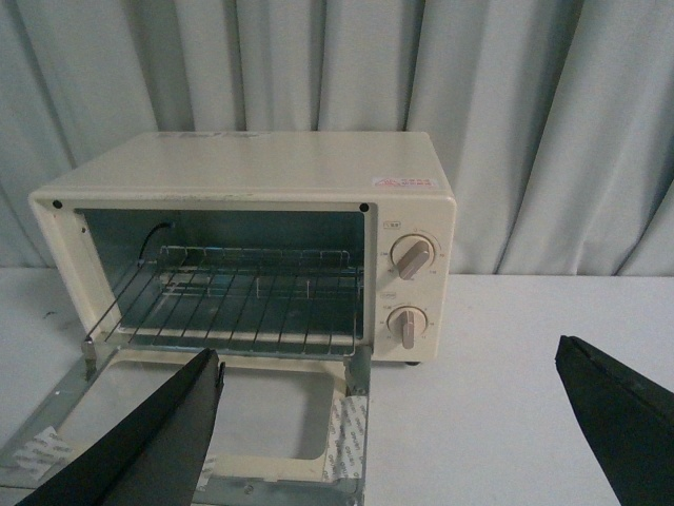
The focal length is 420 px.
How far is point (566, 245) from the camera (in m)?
0.57
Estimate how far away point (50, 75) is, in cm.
46.8
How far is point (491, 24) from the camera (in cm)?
42.5
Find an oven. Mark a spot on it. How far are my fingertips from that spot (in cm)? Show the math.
Where the fingertips would meet: pixel (370, 352), depth ≈ 10.0 cm
Oven: pixel (289, 252), depth ≈ 55.4 cm
Forward = object depth - fingertip depth = 55.4 - 10.0 = 45.4 cm
Right of the fingertips ≈ -7.2 cm
Down from the fingertips ≈ -3.0 cm
Total distance = √(forward² + right² + down²) = √(45.4² + (-7.2)² + (-3.0)²) = 46.1 cm
